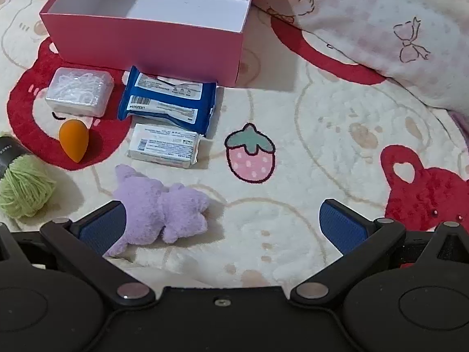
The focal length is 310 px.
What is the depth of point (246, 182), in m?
0.339
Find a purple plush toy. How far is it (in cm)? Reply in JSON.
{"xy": [156, 207], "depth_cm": 28.5}
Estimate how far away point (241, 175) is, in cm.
34.3
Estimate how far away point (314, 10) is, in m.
0.438
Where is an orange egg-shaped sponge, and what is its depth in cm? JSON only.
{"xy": [74, 134], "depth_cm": 33.1}
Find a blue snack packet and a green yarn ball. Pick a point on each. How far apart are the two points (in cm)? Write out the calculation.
Blue snack packet: at (182, 103), depth ~ 37.1 cm
Green yarn ball: at (24, 187), depth ~ 26.1 cm
Offset in the image plane ~ 17.9 cm
Depth offset = 37.1 - 26.1 = 11.0 cm
Distance = sqrt(offset in the image plane**2 + depth offset**2) = sqrt(17.9**2 + 11.0**2) = 21.0 cm
